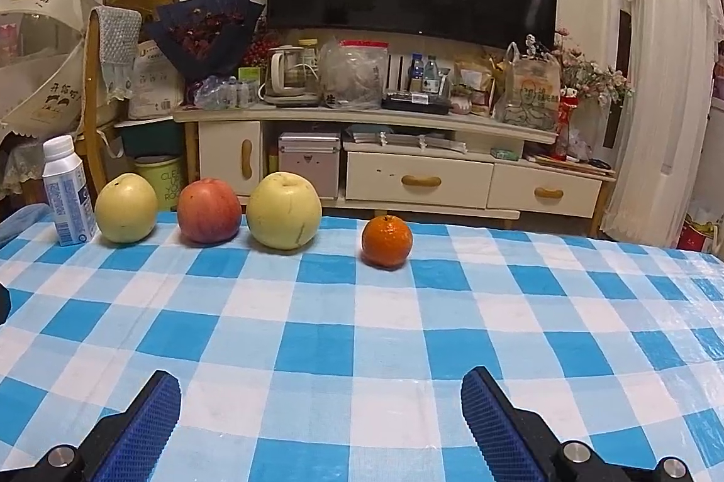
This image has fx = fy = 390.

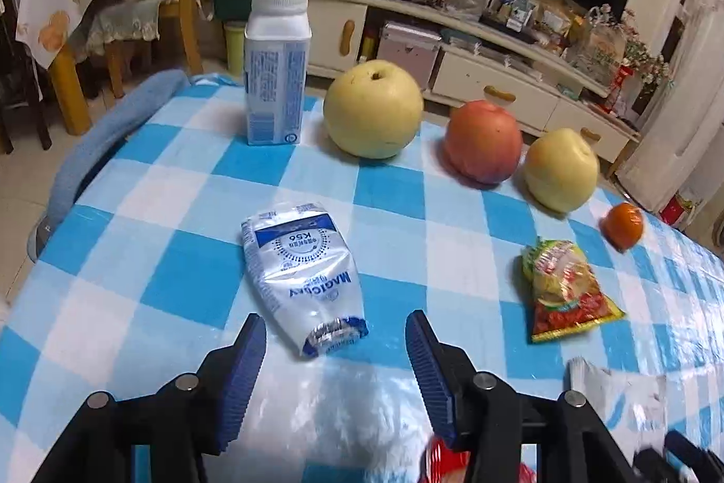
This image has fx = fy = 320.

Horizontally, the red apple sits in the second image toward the right.
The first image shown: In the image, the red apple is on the left.
